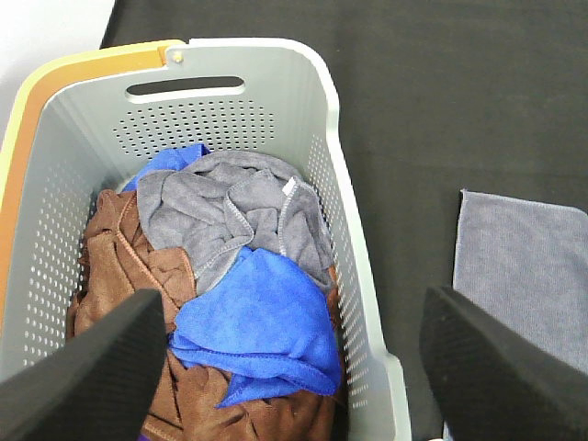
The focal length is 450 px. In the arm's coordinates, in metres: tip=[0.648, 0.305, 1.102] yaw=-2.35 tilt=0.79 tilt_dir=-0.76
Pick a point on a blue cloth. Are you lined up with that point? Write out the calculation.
Blue cloth: pixel (260, 326)
Spot straight below the gripper: (286, 380)
Gap right in the image ≈ -0.025 m
Gap up in the image ≈ 0.047 m
Image right, in the arm's axes = (cos(yaw), sin(yaw)) = (cos(-2.35), sin(-2.35)) = (-0.703, -0.711)
Image up, in the arm's axes = (-sin(yaw), cos(yaw)) = (0.711, -0.703)
Move = gap right * image right + gap up * image up = -0.025 * (-0.703, -0.711) + 0.047 * (0.711, -0.703) = (0.051, -0.015) m
Target = tip + move = (0.648, 0.305) + (0.051, -0.015) = (0.699, 0.290) m
Distance to move = sqrt(0.051^2 + (-0.015)^2) = 0.053 m
Lined up (within 0.02 m)? 0.053 >= 0.02, so no
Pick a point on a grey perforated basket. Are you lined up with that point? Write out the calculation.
Grey perforated basket: pixel (101, 130)
Spot straight below the gripper: (286, 380)
Gap right in the image ≈ -0.194 m
Gap up in the image ≈ 0.236 m
Image right, in the arm's axes = (cos(yaw), sin(yaw)) = (cos(-2.35), sin(-2.35)) = (-0.703, -0.711)
Image up, in the arm's axes = (-sin(yaw), cos(yaw)) = (0.711, -0.703)
Move = gap right * image right + gap up * image up = -0.194 * (-0.703, -0.711) + 0.236 * (0.711, -0.703) = (0.304, -0.028) m
Target = tip + move = (0.648, 0.305) + (0.304, -0.028) = (0.952, 0.277) m
Distance to move = sqrt(0.304^2 + (-0.028)^2) = 0.305 m
Lined up (within 0.02 m)? 0.305 >= 0.02, so no
